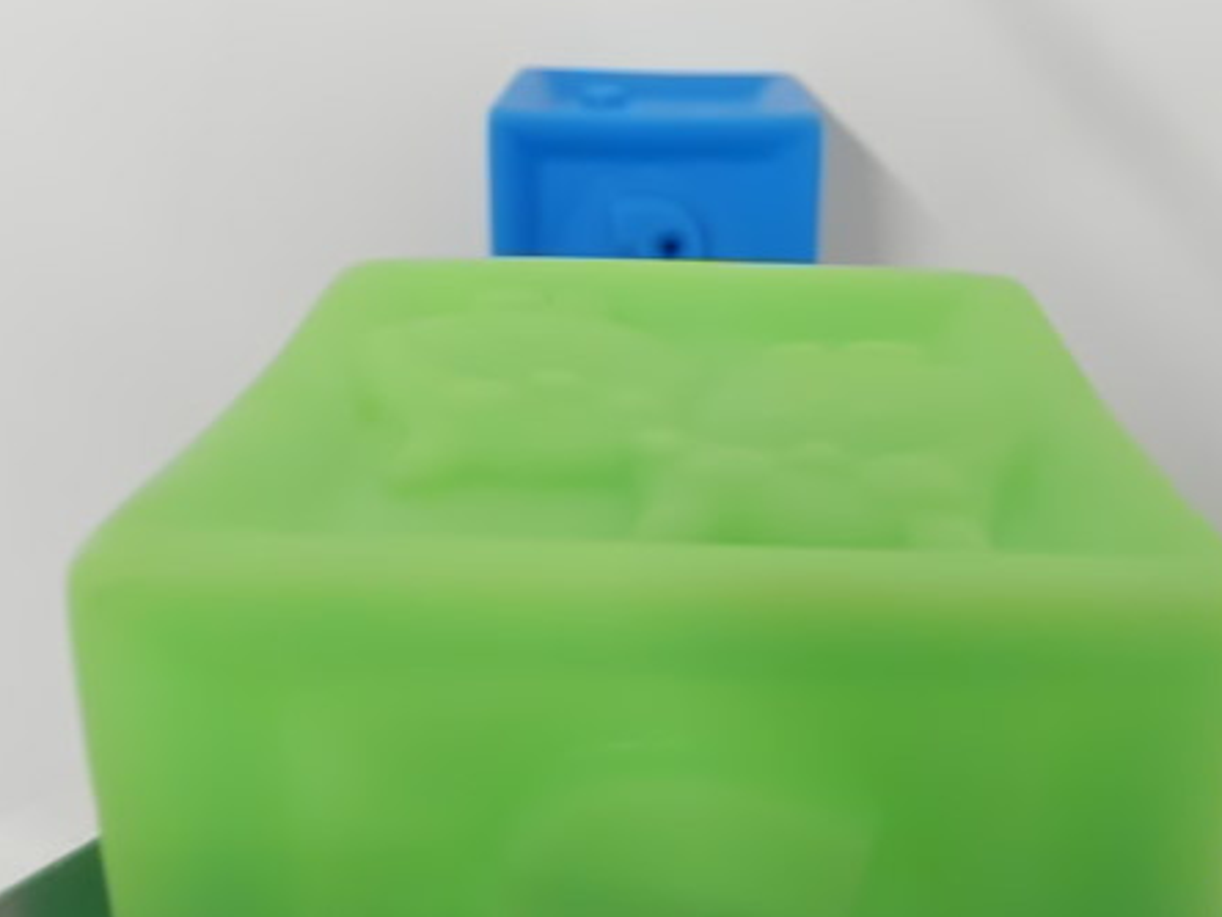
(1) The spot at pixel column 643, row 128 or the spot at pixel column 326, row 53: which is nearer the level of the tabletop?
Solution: spot at pixel column 326, row 53
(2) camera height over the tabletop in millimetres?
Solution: 271
